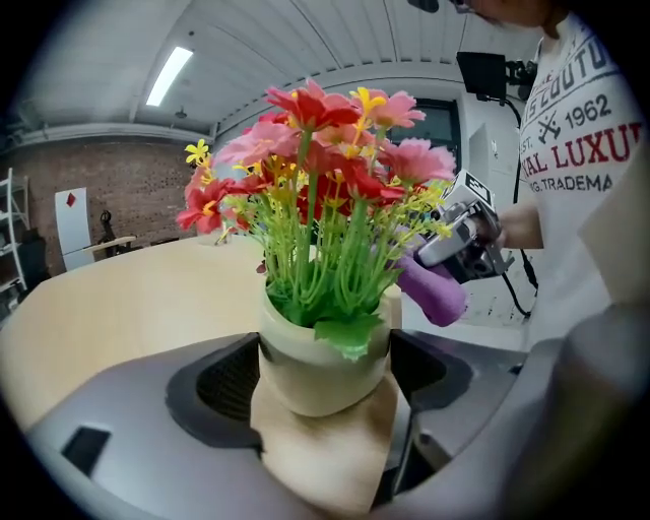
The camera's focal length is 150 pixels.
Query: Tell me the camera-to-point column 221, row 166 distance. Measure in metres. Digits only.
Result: 2.73
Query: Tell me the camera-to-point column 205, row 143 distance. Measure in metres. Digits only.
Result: 2.50
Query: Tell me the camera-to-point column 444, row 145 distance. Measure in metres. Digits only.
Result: 1.43
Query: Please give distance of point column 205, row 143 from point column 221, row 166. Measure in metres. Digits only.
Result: 0.78
